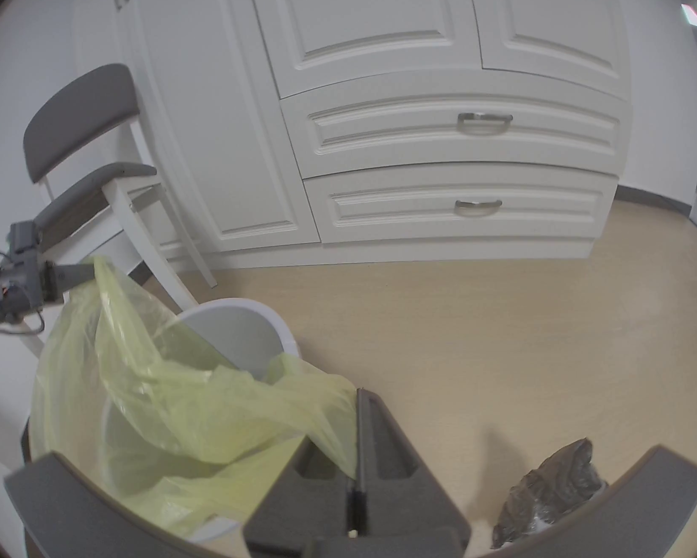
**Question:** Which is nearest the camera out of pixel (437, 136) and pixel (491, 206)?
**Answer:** pixel (437, 136)

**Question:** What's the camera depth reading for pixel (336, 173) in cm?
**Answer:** 46.2 cm

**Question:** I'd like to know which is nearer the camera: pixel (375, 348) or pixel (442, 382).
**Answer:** pixel (442, 382)

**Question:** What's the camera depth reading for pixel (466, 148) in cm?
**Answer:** 36.7 cm

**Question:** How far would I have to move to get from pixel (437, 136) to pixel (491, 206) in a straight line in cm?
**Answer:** 19.6 cm

